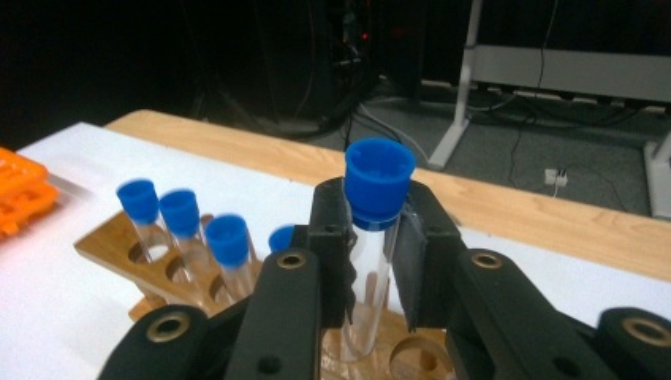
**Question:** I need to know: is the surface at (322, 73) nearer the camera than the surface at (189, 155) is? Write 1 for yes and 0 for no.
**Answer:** 0

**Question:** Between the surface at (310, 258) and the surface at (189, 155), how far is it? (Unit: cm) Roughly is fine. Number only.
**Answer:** 41

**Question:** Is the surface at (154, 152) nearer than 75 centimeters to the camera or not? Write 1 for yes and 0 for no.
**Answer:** 1

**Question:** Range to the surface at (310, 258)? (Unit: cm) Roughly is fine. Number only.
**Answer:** 7

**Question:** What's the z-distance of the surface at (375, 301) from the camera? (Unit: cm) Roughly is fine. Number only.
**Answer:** 9

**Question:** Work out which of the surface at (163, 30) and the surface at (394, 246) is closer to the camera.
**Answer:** surface at (394, 246)

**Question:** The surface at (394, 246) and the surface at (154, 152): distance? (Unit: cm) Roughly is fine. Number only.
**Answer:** 43

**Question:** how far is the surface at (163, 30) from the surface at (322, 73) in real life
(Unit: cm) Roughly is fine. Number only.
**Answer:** 65

